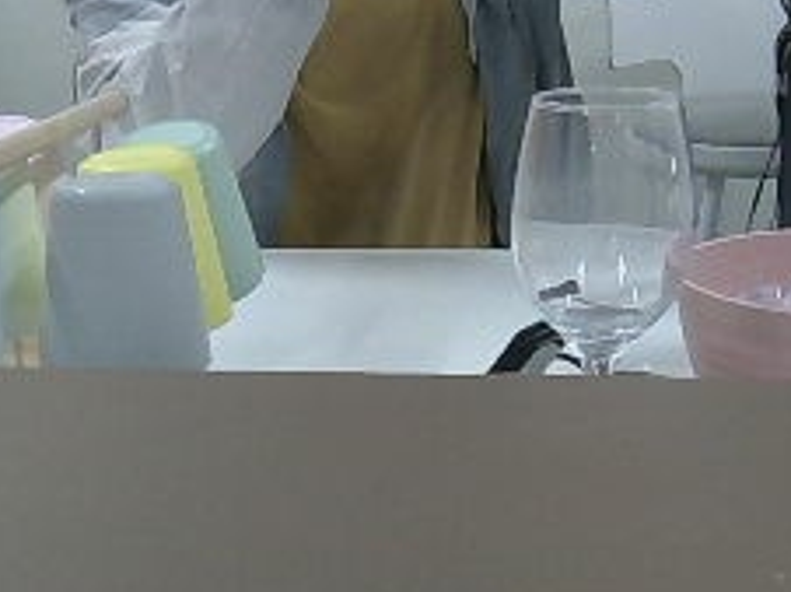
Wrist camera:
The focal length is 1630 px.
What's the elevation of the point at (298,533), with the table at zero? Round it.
0 cm.
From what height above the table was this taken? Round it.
18 cm.
